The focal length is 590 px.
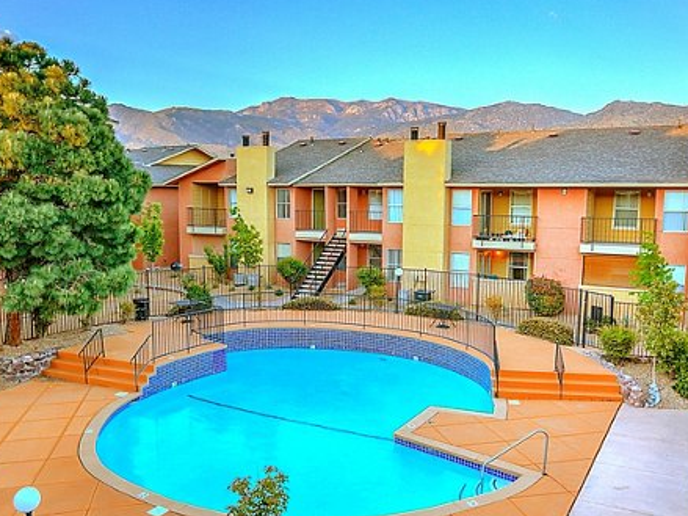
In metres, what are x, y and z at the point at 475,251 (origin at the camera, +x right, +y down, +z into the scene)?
(5.38, -0.25, 24.12)

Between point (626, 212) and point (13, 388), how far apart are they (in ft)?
69.1

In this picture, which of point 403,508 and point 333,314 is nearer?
point 403,508

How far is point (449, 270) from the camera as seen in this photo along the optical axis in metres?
24.5

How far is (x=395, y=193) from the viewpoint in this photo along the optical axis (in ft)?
84.1

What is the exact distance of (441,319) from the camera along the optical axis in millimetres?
20271

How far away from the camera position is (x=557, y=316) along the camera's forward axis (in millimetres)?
21191

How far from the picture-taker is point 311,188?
28398 millimetres

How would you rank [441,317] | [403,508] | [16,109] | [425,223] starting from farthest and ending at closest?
[425,223]
[441,317]
[16,109]
[403,508]

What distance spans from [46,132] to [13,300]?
4.15 meters

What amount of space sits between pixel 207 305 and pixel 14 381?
8.13 m

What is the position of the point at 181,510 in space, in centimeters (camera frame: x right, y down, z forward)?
(-228, 354, 818)

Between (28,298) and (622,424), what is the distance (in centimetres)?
1370

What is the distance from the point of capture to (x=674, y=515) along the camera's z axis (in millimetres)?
8015

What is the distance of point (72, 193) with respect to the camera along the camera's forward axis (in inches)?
574

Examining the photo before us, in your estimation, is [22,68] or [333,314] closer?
[22,68]

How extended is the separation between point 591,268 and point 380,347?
10.0 meters

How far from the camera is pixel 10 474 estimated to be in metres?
9.40

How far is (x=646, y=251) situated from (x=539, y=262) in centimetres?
628

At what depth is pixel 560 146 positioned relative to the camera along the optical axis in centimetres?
2535

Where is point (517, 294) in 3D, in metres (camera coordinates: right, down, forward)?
(6.77, 1.41, 22.91)

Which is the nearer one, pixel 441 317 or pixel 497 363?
pixel 497 363

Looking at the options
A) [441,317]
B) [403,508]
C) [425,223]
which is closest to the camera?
[403,508]
